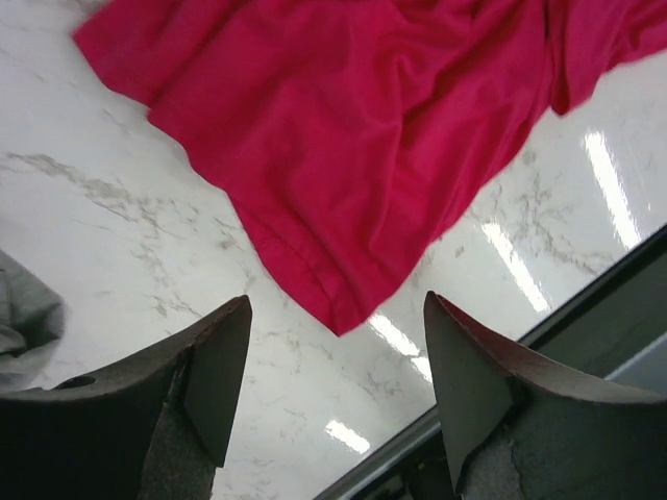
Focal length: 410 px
How far does the camera sit from the t-shirt located at (344, 136)?
(1) 0.157 meters
(2) 0.093 meters
(3) 0.265 meters
=> 3
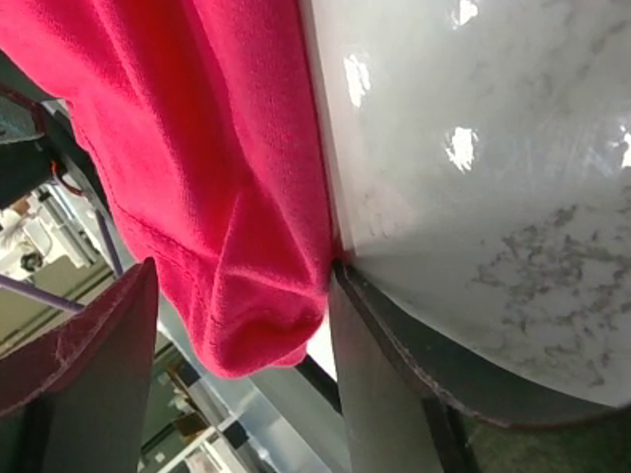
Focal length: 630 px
How far does the camera sit from the folded hem located at (254, 315)?
(1) 0.242 meters
(2) 0.074 meters
(3) 0.110 meters
(4) 0.163 meters
=> 4
